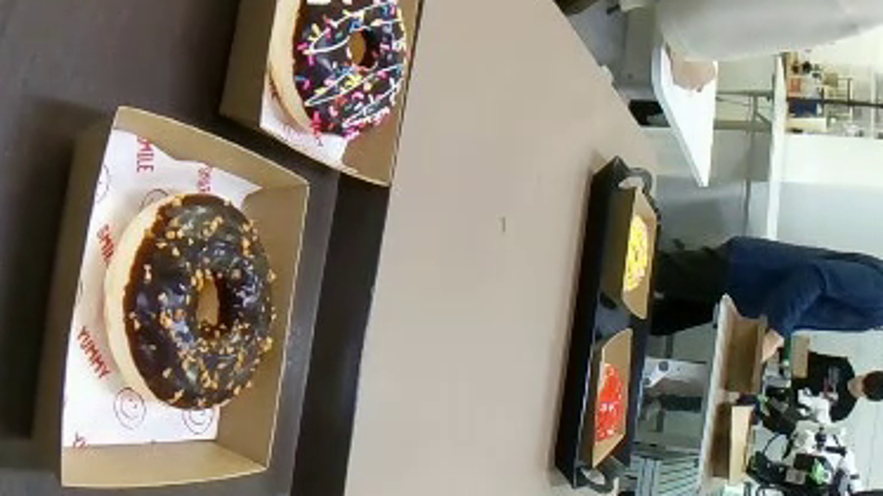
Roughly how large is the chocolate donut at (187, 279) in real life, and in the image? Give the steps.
Real size ≈ 9.0 cm
Edges: (190, 194), (190, 407)
Size in pixels = 407 - 194 = 213 px
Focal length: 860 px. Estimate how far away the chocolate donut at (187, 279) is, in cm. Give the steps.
Depth = focal length * real size / size in pixels = 860 * 9.0 / 213 = 36.3 cm
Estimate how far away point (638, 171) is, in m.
1.145
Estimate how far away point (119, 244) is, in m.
0.322
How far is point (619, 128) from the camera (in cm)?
110.8
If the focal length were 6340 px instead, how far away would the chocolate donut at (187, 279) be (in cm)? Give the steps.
Depth = focal length * real size / size in pixels = 6340 * 9.0 / 213 = 267.9 cm
